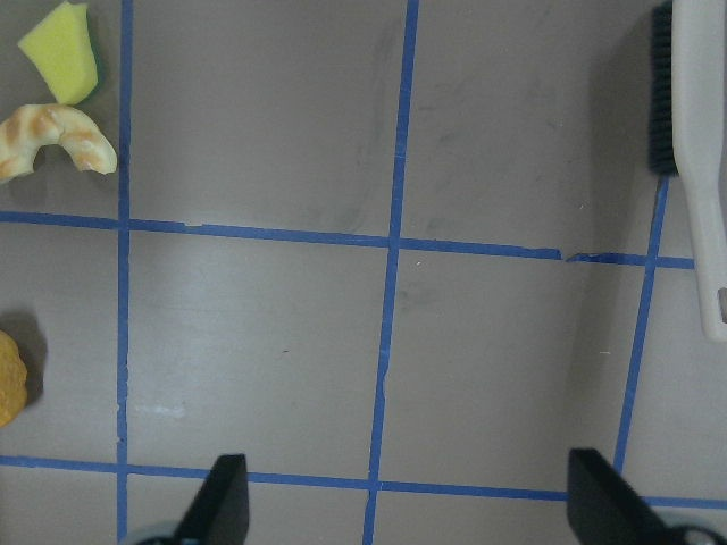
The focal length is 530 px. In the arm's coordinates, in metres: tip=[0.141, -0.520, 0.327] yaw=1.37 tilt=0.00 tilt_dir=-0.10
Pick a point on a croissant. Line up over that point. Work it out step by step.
Croissant: pixel (36, 125)
Going straight down, the gripper lands at: (380, 301)
Error right in the picture ~ -0.286 m
Error up in the picture ~ 0.159 m
Picture right, in the arm's axes = (cos(yaw), sin(yaw)) = (cos(1.37), sin(1.37)) = (0.199, 0.980)
Picture up, in the arm's axes = (-sin(yaw), cos(yaw)) = (-0.980, 0.199)
Move = error right * picture right + error up * picture up = -0.286 * (0.199, 0.980) + 0.159 * (-0.980, 0.199) = (-0.213, -0.249) m
Goal = tip + move = (0.141, -0.520) + (-0.213, -0.249) = (-0.072, -0.769) m
Distance to move = sqrt((-0.213)**2 + (-0.249)**2) = 0.328 m
Already lined up (within 0.02 m)? 0.328 >= 0.02, so no
